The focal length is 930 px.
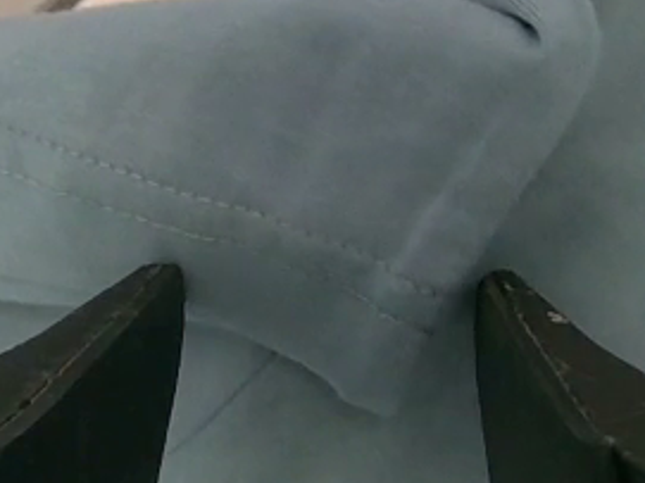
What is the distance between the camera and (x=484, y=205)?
0.137 metres

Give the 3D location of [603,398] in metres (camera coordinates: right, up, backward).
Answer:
(0.027, -0.015, -0.091)

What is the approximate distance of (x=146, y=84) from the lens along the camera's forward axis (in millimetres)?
143

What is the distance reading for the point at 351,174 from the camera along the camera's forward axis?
0.456 feet

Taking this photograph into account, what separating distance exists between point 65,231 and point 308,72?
46 millimetres

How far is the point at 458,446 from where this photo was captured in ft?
0.511

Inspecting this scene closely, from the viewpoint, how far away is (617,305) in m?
0.145

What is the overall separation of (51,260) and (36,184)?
1.2 cm

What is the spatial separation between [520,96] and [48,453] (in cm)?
7.9

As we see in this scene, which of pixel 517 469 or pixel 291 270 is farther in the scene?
pixel 291 270

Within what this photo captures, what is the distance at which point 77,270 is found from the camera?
150mm

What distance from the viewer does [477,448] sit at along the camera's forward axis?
0.508ft

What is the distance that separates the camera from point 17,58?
15.0cm

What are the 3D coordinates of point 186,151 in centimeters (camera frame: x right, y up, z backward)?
(-2.1, 1.4, -14.2)

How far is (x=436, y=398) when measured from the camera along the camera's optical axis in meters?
0.156

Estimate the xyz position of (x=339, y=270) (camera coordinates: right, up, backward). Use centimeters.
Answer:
(0.3, -0.4, -14.3)

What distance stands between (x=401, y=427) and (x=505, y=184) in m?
0.048

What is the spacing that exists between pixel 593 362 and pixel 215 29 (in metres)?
0.075

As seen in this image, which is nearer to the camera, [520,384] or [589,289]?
[520,384]
